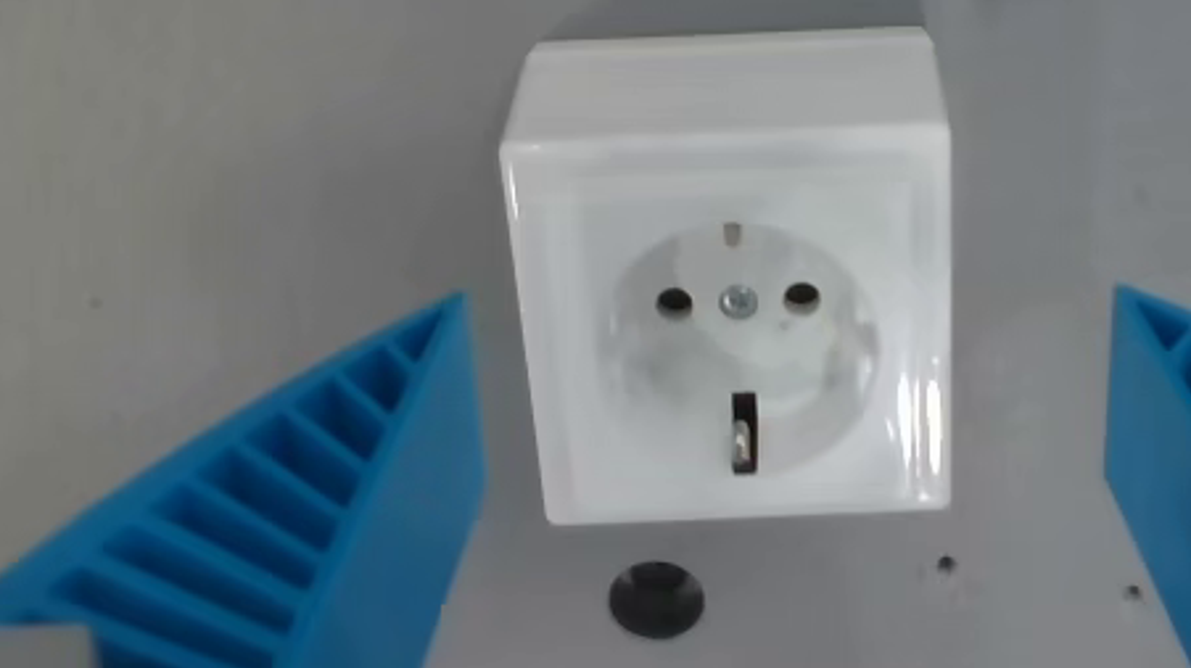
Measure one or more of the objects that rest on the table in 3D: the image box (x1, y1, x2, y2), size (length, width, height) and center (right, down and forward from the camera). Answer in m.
1. white power socket: [499, 29, 951, 525]; [0.061, 0.060, 0.050]; [0.022, -0.011, 0.243] m

